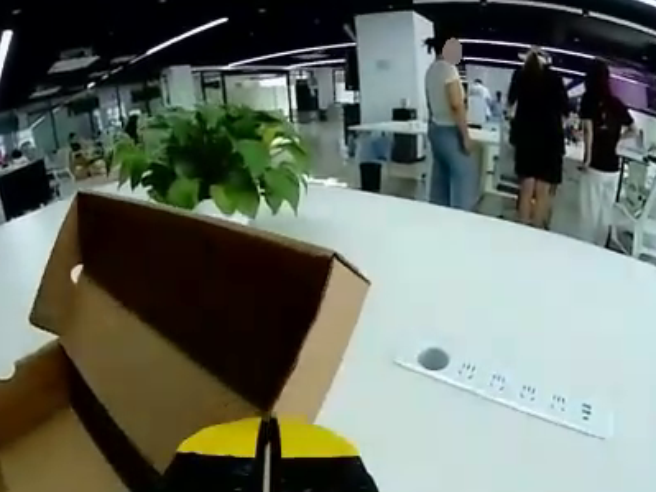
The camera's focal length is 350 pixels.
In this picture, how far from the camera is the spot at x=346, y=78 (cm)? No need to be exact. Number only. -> 551
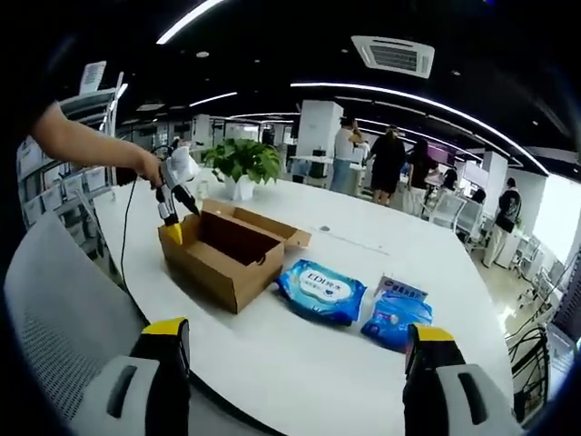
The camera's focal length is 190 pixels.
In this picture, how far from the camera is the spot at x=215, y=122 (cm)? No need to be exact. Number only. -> 518
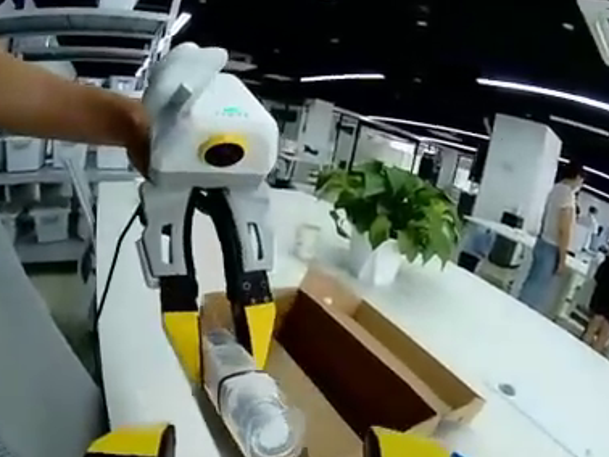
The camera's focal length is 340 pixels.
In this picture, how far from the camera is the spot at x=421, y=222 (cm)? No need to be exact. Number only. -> 76
